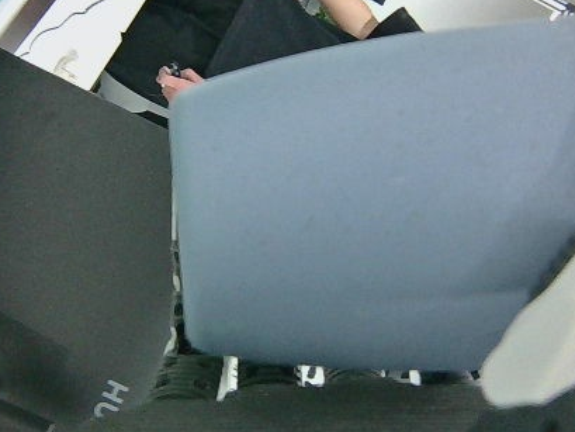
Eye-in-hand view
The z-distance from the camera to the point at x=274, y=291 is 11.2 centimeters.
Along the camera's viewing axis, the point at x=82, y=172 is 60.3 centimeters out.
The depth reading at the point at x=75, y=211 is 60.1 centimeters.
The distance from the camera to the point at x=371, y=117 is 10.4 centimeters.
